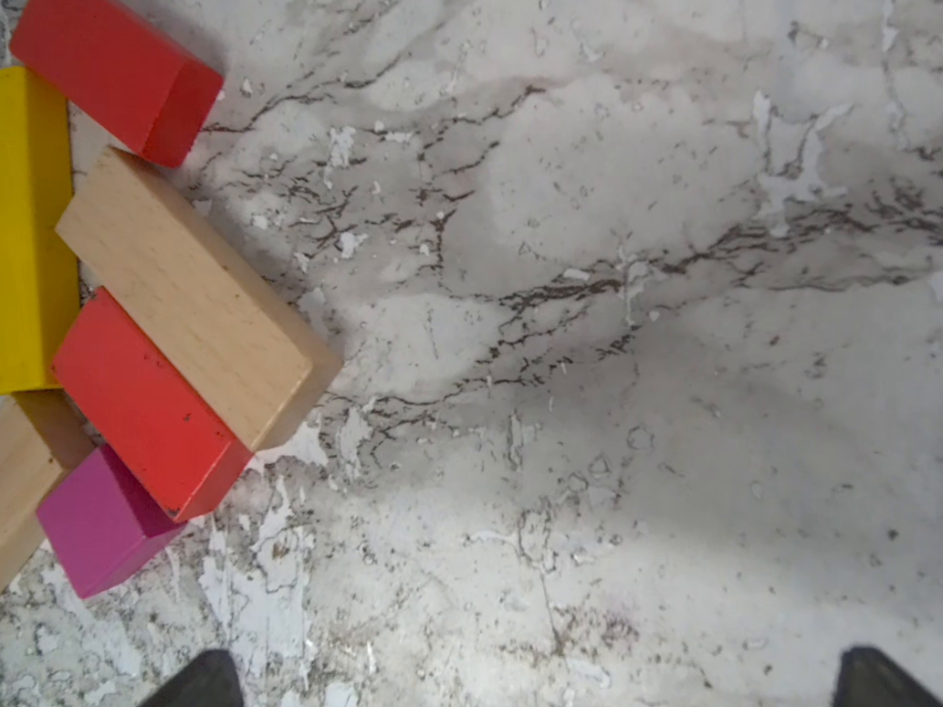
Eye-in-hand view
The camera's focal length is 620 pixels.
Is the magenta cube's width under 1.4 cm?
A) Yes B) No

B

